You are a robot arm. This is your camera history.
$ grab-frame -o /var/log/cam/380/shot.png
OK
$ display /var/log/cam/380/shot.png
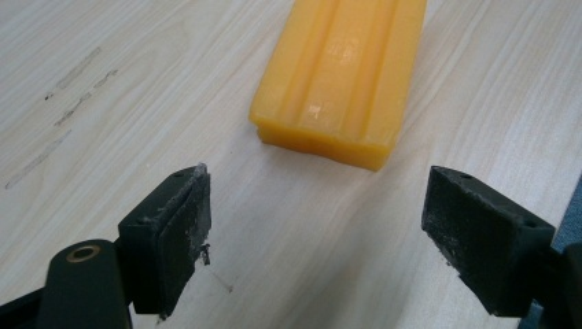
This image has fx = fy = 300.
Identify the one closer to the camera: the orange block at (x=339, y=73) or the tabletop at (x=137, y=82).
Should be the orange block.

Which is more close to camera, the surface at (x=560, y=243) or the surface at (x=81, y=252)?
The surface at (x=81, y=252), I think.

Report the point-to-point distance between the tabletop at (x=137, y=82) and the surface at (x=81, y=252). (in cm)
I get 15.9 centimetres.

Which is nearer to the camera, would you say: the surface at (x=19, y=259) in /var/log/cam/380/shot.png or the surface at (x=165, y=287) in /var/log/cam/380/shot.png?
The surface at (x=165, y=287) in /var/log/cam/380/shot.png is closer.

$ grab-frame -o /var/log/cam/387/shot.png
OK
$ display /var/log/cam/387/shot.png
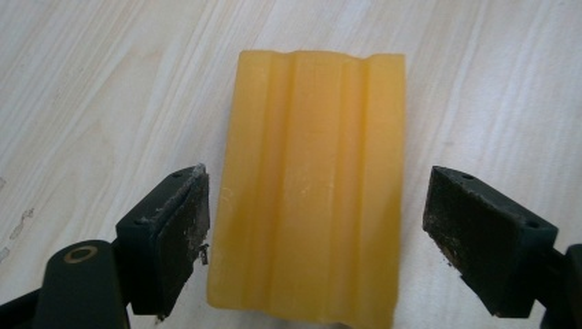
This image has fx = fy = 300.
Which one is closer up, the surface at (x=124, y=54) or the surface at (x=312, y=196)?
Looks like the surface at (x=312, y=196).

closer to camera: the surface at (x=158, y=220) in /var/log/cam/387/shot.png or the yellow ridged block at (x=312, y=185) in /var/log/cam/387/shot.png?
The surface at (x=158, y=220) in /var/log/cam/387/shot.png, I think.

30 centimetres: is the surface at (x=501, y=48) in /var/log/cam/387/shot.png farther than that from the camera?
no

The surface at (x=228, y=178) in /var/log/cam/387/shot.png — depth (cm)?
11.8 centimetres.

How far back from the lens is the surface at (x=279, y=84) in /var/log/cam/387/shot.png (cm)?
12.6 centimetres.

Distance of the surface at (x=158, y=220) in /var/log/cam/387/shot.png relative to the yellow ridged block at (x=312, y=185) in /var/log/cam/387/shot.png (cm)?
Best guess: 6.1 centimetres.

